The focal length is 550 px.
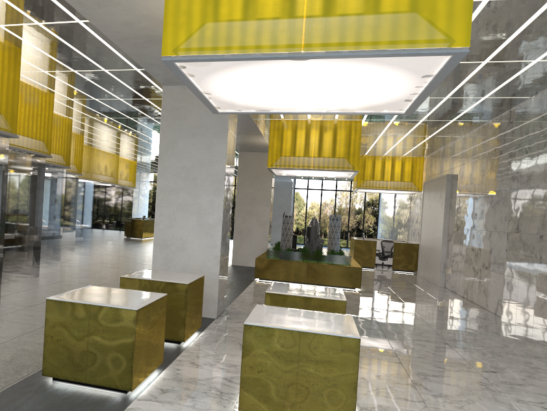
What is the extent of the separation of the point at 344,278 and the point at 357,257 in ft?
34.0

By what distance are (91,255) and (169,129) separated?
47.0 feet

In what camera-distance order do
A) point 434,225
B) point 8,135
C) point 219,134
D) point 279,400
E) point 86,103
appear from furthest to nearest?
point 434,225
point 86,103
point 219,134
point 8,135
point 279,400

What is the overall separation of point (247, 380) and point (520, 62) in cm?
965

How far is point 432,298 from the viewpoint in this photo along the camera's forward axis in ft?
67.7

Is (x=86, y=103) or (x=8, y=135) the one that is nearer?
(x=8, y=135)

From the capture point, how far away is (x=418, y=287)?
24112mm

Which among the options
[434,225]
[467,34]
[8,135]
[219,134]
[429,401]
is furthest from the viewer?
[434,225]

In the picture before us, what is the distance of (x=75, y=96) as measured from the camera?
17.0m

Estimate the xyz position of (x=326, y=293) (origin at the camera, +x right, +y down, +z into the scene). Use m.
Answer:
(0.87, 1.53, 10.19)

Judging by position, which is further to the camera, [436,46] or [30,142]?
[30,142]

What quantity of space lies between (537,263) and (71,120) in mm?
16230

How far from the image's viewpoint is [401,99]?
841cm

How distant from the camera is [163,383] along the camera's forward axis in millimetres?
7603

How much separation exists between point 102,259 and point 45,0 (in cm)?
1654

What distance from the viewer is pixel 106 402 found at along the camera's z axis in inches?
258

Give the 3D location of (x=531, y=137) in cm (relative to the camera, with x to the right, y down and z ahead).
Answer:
(633, -171, 1643)

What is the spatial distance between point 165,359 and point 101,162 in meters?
26.4

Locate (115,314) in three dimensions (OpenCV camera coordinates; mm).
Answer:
(-1968, 1393, 6816)

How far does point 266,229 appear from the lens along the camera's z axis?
87.3ft

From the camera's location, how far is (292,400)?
6.64 metres

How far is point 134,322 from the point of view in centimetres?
680

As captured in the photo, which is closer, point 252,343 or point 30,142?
point 252,343
